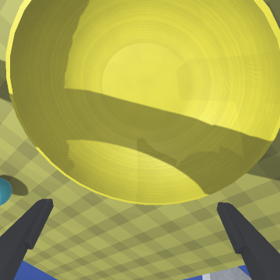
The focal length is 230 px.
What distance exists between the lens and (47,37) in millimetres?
169

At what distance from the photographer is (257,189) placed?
0.868ft

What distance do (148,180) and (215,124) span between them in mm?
87

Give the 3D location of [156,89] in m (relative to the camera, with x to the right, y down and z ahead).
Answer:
(0.015, -0.046, 0.207)

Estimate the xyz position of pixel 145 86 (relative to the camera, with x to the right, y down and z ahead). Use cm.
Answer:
(0.5, -4.8, 20.7)

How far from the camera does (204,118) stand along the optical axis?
0.212 m

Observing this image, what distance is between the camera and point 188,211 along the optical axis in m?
0.305

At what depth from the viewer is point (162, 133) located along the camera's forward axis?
0.233 metres

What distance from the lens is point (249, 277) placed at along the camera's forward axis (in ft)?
6.681

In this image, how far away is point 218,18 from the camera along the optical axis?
15.3 centimetres

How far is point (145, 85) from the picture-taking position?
0.679 feet

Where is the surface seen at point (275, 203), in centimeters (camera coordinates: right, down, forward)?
(16.2, 7.5, 27.3)

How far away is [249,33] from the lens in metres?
0.146

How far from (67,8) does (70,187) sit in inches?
8.80
